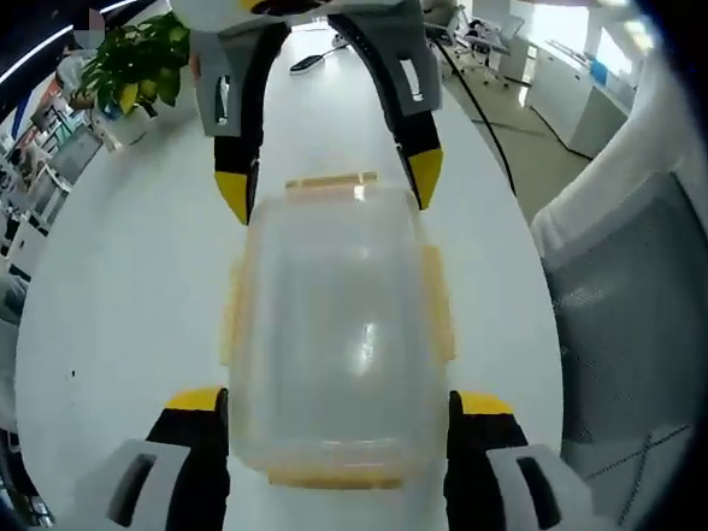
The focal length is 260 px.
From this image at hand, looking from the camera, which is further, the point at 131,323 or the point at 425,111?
the point at 131,323

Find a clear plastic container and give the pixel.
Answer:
(335, 337)

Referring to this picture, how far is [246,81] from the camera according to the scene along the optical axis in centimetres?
9.0

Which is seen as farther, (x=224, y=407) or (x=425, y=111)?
(x=425, y=111)

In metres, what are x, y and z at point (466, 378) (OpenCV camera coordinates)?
(0.086, 0.084, 0.165)

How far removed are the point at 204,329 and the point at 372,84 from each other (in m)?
0.475

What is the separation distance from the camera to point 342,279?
18.3 centimetres

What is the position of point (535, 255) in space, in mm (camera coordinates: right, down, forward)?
(181, -11, 207)

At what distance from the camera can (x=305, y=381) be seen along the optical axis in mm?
154

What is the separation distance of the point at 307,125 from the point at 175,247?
0.247 meters

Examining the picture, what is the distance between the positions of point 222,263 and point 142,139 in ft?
2.024

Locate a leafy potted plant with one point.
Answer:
(134,78)

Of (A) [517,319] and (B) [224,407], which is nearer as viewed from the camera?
(B) [224,407]

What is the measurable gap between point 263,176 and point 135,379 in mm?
280

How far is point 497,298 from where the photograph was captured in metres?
0.192

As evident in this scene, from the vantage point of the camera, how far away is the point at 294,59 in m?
0.545

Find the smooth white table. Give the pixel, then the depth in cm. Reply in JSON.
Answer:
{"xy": [128, 289], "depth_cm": 22.5}

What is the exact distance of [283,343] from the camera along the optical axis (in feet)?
0.540

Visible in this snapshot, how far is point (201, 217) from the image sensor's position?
0.861 feet

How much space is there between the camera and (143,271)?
0.235 metres
